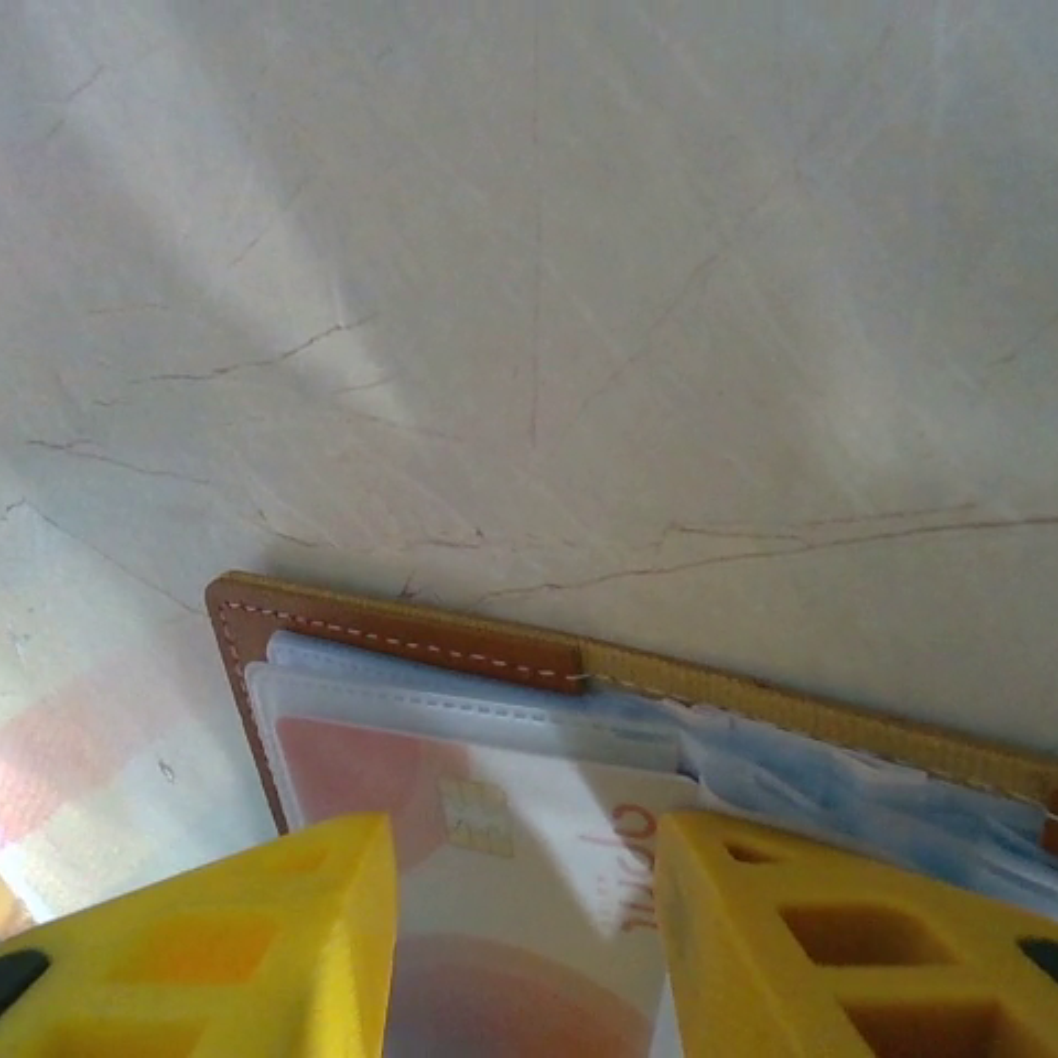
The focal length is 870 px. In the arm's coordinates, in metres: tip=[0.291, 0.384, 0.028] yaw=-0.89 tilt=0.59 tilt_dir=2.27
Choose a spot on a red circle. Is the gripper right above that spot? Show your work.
Red circle: at (521, 1008)
Going straight down, the gripper lands at: (561, 820)
Gap right in the image ≈ -0.007 m
Gap up in the image ≈ -0.042 m
Image right, in the arm's axes = (cos(yaw), sin(yaw)) = (cos(-0.89), sin(-0.89)) = (0.629, -0.777)
Image up, in the arm's axes = (-sin(yaw), cos(yaw)) = (0.777, 0.629)
Move = gap right × image right + gap up × image up = -0.007 × (0.629, -0.777) + (-0.042) × (0.777, 0.629) = (-0.037, -0.021) m
New position = tip + move = (0.291, 0.384) + (-0.037, -0.021) = (0.254, 0.363) m
Distance to move = √((-0.037)² + (-0.021)²) = 0.043 m
Lined up (within 0.02 m)? 0.043 ≥ 0.02, so no
